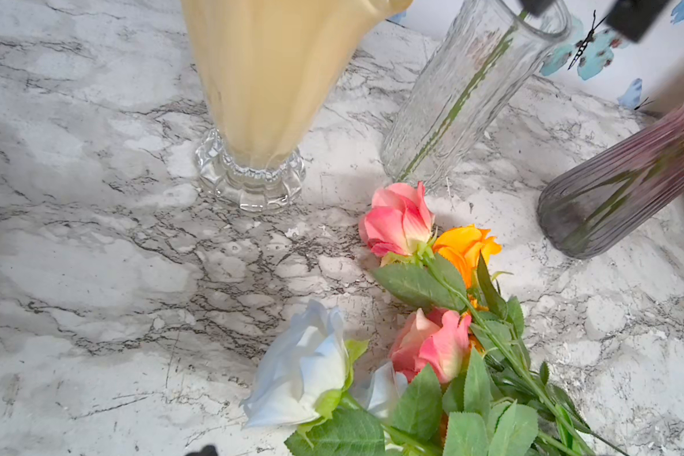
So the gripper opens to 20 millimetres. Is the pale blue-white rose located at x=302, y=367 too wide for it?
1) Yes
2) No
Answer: 1)
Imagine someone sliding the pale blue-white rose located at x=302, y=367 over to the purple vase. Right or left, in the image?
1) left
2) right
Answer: 2)
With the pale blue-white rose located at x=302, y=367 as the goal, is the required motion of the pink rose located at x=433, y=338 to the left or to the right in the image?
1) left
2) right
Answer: 1)
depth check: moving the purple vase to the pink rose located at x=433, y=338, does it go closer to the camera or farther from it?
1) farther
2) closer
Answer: 2)
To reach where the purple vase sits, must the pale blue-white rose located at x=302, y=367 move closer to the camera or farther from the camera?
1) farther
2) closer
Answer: 1)
